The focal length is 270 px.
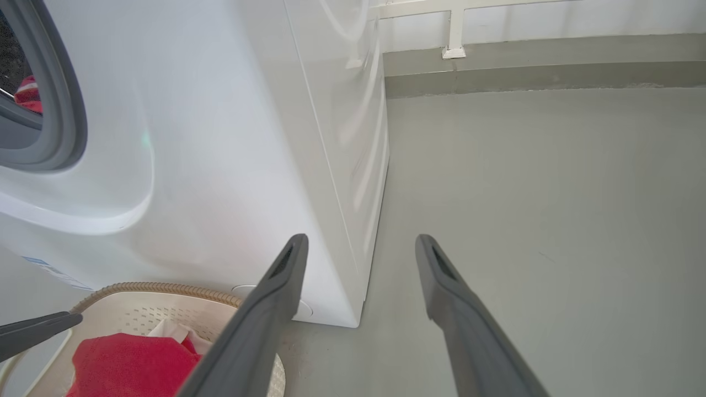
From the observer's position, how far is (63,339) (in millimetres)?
321

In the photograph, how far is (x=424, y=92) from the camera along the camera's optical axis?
87.2 centimetres

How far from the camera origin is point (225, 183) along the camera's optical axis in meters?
0.198

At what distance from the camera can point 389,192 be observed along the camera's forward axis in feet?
1.946

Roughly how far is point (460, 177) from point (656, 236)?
1.105ft

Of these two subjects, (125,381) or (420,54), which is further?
(420,54)

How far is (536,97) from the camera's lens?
775 millimetres

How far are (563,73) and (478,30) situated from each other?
1.141 feet

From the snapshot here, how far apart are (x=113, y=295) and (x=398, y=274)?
1.347 ft

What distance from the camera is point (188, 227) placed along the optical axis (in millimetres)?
253

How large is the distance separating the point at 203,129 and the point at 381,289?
0.351 m

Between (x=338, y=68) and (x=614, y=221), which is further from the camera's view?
(x=614, y=221)

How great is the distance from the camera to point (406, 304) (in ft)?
1.368

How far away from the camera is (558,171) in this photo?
1.821 feet

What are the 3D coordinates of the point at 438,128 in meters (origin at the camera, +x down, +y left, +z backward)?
(-0.259, -0.234, -0.741)

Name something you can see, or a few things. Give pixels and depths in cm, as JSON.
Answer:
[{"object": "low wall ledge", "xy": [551, 61], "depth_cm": 77.3}, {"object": "washing machine", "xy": [220, 138], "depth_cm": 16.8}]

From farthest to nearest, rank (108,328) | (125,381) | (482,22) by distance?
(482,22)
(108,328)
(125,381)

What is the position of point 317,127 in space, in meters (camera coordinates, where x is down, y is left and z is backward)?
(-0.073, 0.028, -0.206)
